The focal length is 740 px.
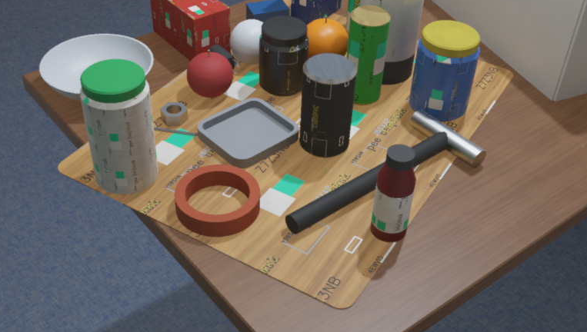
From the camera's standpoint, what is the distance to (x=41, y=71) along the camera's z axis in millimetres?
1024

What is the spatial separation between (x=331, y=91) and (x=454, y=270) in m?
0.254

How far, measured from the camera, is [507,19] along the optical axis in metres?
1.131

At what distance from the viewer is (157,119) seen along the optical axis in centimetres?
101.4

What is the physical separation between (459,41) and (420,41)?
0.182 feet

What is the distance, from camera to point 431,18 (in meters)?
1.259

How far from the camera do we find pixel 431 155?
95.4cm

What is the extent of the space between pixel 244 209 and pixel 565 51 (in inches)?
20.31

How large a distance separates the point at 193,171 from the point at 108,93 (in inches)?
5.96

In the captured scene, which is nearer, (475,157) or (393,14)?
(475,157)

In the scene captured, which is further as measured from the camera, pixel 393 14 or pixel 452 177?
pixel 393 14

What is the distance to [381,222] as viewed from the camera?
0.837 m

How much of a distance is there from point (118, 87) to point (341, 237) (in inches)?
11.82

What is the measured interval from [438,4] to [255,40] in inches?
15.21

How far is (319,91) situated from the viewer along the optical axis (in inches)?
35.19

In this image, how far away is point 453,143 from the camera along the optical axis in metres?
0.961

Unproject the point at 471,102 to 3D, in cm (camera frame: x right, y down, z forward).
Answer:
(25.6, -9.1, 107.0)

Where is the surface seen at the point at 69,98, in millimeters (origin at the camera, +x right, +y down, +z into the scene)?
(-315, -95, 1046)

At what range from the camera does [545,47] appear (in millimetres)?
1069

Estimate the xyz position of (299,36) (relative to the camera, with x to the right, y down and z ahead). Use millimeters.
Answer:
(8, -176, 1008)
